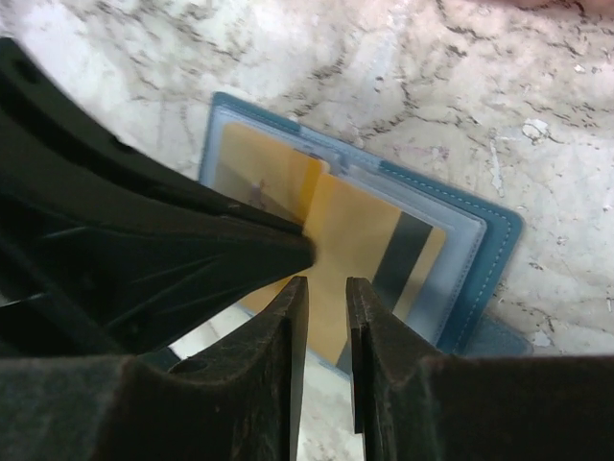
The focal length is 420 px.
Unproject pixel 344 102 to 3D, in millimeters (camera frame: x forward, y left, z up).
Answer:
(172, -16, 53)

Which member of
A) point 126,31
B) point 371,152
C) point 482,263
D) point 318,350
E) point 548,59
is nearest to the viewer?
point 548,59

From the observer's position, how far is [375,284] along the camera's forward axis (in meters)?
0.170

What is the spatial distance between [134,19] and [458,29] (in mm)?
188

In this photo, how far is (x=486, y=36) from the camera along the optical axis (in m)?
0.134

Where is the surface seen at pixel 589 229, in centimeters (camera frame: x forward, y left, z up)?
(12.6, -9.1, 0.0)

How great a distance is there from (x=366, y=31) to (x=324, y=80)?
0.086ft

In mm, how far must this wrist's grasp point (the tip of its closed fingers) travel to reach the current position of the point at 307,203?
44

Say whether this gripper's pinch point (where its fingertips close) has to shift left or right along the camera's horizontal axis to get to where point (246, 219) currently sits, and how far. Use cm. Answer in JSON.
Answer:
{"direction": "left", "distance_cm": 3.1}

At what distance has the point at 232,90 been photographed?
8.20 inches

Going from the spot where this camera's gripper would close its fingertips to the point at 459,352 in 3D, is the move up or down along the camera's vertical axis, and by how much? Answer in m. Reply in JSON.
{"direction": "down", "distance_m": 0.028}

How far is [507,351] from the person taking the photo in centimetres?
14.7

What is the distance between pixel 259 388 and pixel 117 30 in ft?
0.852

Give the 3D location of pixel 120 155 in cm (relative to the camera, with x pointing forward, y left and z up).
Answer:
(14.4, 6.2, 2.5)

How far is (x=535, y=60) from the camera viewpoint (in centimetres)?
12.6

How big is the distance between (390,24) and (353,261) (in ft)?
0.306

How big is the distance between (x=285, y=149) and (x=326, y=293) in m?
0.066

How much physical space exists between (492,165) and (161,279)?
12.3cm

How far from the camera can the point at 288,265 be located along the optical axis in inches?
6.80

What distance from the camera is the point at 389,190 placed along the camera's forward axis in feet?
0.529

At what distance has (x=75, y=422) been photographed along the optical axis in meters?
0.032

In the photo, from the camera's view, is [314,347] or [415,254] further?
[314,347]

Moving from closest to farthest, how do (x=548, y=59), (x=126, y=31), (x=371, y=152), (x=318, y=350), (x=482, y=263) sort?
1. (x=548, y=59)
2. (x=482, y=263)
3. (x=371, y=152)
4. (x=318, y=350)
5. (x=126, y=31)

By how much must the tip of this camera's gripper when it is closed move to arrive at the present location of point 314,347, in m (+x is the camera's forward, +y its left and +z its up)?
(0.051, 0.004, -0.037)

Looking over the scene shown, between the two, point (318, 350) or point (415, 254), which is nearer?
point (415, 254)

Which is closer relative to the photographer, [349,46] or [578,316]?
[578,316]

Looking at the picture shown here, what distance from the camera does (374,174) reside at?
164 millimetres
